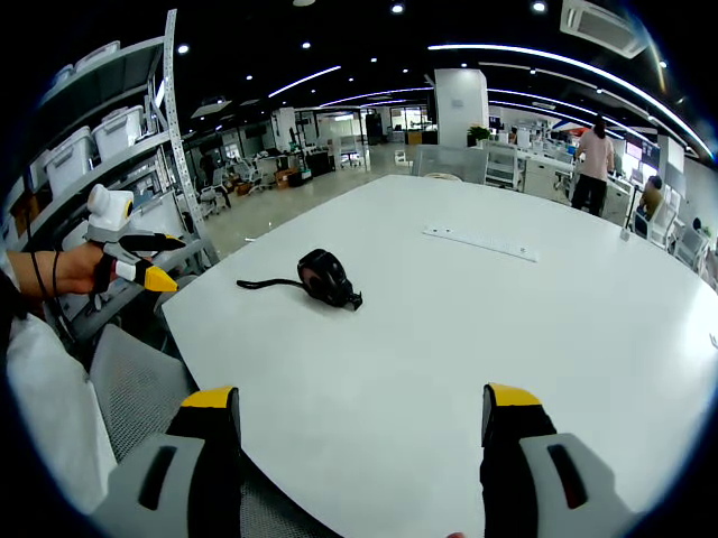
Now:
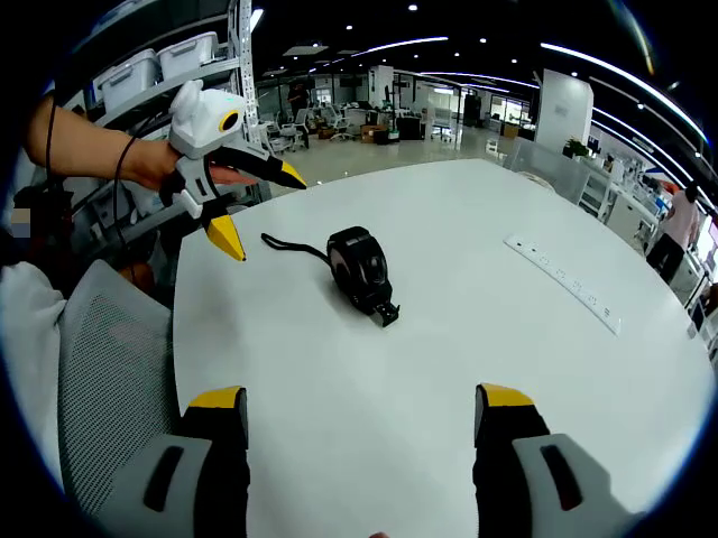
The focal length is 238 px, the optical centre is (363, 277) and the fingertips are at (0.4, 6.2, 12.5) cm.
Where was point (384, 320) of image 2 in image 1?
[354, 305]
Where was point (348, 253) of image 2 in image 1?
[316, 267]
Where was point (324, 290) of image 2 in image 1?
[303, 303]
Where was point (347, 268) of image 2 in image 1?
[318, 277]
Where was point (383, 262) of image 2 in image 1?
[340, 266]
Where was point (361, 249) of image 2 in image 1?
[324, 261]
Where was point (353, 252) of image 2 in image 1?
[320, 265]
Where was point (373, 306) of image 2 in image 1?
[343, 299]
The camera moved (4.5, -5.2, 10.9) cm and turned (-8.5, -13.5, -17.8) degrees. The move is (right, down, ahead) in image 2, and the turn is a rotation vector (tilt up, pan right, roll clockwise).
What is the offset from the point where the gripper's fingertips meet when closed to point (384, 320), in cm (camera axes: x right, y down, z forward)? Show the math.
In image 1: (354, 305)
Lens distortion: small
With the camera's turn undone = (354, 305) rotated by (8.5, 13.5, 17.8) degrees = (407, 275)
Parallax in y = 275 − 320 = -45 px
Pixels from centre = 275 − 277 = -2 px
Depth = (focal length × move down − pixels from centre × move ahead) / parallax = (238 × (-5.2) − (-2) × 10.9) / (-45) = (-1237.6 − (-21.8)) / (-45) = -1215.8 / (-45) = 27.0 cm
Right of the camera = (x − centre x) × depth / focal length = (384 − 363) × 27.0 / 238 = 2.4 cm
Down from the camera = (y − centre y) × depth / focal length = (320 − 277) × 27.0 / 238 = 4.9 cm
From the fingertips = (right, down, depth) − fingertips = (2.4, 4.9, 27.0) − (0.4, 6.2, 12.5) = (2.0, -1.3, 14.5) cm
Between the fingers? no
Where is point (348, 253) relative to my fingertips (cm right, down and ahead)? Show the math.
In image 1: (316, 267)
Lens distortion: small
With the camera's turn undone = (316, 267) rotated by (8.5, 13.5, 17.8) degrees = (382, 227)
Parallax in x = 382 − 348 = 34 px
Pixels from centre = 382 − 363 = 19 px
Depth = (focal length × move right − pixels from centre × move ahead) / parallax = (238 × 4.5 − 19 × 10.9) / 34 = (1071 − 207.1) / 34 = 863.9 / 34 = 25.4 cm
Right of the camera = (x − centre x) × depth / focal length = (348 − 363) × 25.4 / 238 = -1.6 cm
Down from the camera = (y − centre y) × depth / focal length = (253 − 277) × 25.4 / 238 = -2.6 cm
From the fingertips = (right, down, depth) − fingertips = (-1.6, -2.6, 25.4) − (0.4, 6.2, 12.5) = (-2.0, -8.8, 12.9) cm
Between the fingers? no
